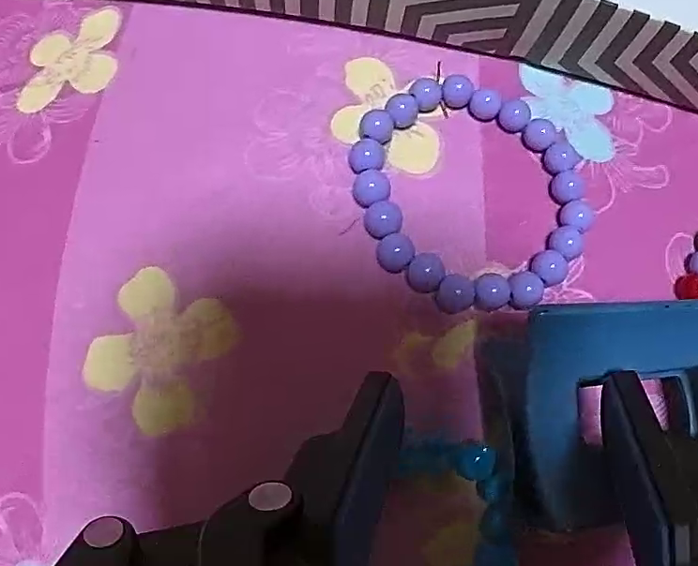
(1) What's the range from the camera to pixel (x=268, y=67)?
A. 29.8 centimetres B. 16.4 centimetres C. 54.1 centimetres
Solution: B.
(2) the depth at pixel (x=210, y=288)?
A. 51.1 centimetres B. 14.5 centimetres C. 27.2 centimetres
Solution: B.
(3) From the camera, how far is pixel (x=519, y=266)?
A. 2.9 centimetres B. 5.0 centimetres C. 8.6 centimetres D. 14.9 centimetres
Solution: D.
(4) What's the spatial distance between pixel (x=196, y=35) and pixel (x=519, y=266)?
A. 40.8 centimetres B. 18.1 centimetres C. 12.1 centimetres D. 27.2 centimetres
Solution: C.
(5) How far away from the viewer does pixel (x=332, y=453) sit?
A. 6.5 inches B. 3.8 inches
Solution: B.
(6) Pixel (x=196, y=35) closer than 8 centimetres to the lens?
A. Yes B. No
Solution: B.
